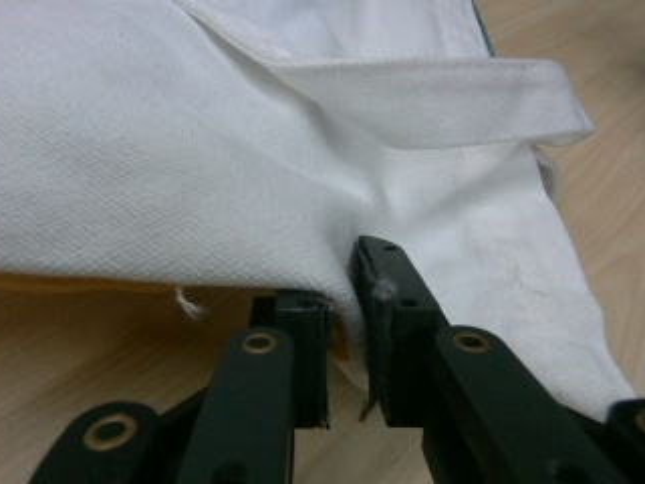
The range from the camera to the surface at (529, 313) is 15.2 cm.
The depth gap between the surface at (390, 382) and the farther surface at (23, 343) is 4.2 cm.
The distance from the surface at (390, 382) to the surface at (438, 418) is 1.0 cm.
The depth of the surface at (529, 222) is 17.9 cm.
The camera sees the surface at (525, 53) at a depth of 28.6 cm.
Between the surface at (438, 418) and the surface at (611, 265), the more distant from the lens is the surface at (611, 265).
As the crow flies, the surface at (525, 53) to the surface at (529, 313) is 20.8 cm.
